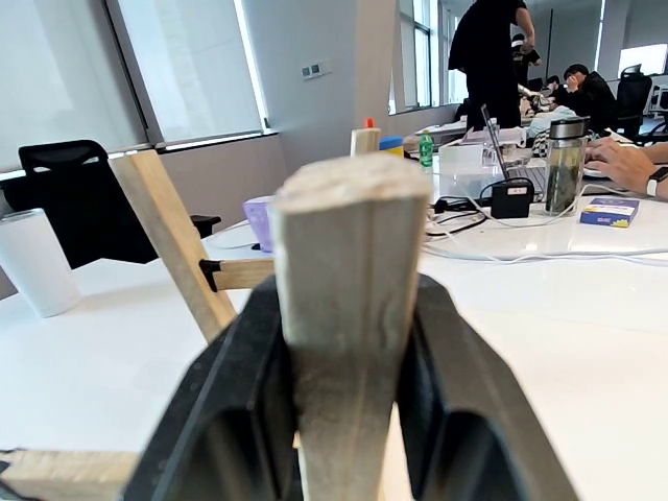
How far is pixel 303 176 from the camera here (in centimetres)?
6.4

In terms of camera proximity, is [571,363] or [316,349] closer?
[316,349]

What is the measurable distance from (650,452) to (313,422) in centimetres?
28.3

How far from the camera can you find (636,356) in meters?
0.296

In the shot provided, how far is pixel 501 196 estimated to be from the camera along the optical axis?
0.666m

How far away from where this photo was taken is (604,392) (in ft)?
0.875

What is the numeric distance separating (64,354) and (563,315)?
646 mm

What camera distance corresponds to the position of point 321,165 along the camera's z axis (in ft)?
0.220

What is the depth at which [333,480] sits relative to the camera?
8.6cm

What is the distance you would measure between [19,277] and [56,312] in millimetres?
82

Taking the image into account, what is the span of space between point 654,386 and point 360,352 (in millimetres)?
342

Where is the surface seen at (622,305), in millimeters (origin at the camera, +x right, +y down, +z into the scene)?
(329, 46, 367)

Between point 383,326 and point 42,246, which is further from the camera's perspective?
point 42,246

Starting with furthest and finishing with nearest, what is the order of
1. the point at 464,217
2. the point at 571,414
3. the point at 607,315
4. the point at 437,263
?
the point at 464,217, the point at 437,263, the point at 607,315, the point at 571,414

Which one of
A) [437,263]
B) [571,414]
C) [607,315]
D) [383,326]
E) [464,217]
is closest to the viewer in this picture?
[383,326]

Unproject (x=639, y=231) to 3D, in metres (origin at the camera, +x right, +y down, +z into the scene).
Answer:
(0.504, -0.058, 0.529)

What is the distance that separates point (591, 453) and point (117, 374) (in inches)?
18.71

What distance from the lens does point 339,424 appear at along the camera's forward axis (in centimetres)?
7.4

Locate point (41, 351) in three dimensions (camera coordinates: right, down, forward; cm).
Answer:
(-43.2, 12.4, 45.7)

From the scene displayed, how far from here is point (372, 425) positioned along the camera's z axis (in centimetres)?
7.4

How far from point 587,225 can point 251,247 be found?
0.678m

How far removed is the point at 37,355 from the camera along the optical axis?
0.447 meters

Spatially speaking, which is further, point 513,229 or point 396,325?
point 513,229
